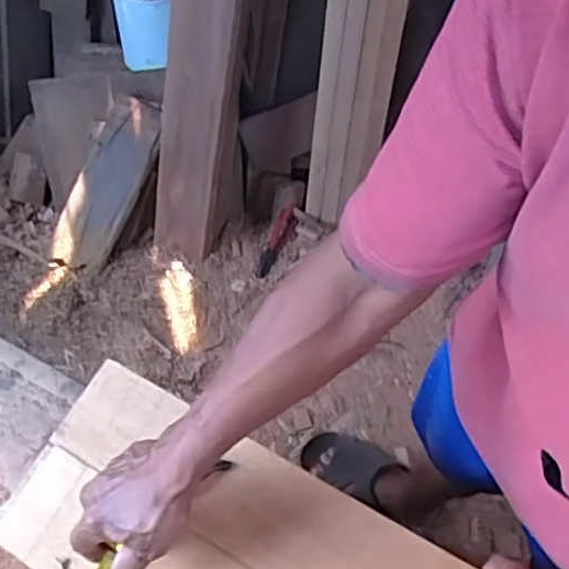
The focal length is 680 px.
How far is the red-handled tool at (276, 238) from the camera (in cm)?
158.8
